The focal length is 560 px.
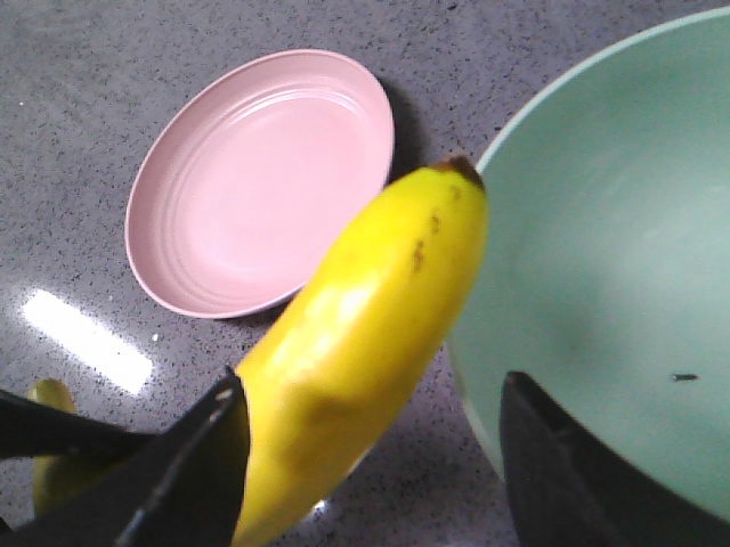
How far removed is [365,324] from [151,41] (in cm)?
49.0

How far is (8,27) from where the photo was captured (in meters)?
0.656

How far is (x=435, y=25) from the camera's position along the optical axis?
0.387 metres

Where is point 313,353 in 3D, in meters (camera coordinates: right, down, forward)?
(-0.013, 0.022, 0.131)

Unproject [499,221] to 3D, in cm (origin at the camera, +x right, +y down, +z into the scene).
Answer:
(5.1, -1.6, 22.0)

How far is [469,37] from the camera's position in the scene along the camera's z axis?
14.57 inches

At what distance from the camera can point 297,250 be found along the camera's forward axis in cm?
33.9

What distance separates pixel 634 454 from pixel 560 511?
0.138 m

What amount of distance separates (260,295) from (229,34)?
0.264m

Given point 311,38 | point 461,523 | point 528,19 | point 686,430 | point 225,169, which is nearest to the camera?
point 686,430

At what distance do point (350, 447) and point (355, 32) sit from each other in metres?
0.353

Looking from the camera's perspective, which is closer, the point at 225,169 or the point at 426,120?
the point at 426,120

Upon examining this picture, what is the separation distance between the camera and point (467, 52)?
365 mm

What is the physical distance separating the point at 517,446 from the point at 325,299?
0.181ft

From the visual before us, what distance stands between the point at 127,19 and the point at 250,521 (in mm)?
554

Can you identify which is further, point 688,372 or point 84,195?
point 84,195

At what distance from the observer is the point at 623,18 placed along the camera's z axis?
33.0 centimetres

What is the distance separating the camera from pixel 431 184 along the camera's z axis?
0.138m

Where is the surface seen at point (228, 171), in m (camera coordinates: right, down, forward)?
(-0.100, -0.064, 0.397)

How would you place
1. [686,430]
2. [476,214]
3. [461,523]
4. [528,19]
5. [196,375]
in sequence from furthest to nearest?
1. [528,19]
2. [196,375]
3. [461,523]
4. [686,430]
5. [476,214]

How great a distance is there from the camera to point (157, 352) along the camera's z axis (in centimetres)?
35.2

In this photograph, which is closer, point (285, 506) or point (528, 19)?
point (285, 506)

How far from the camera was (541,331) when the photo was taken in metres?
0.229
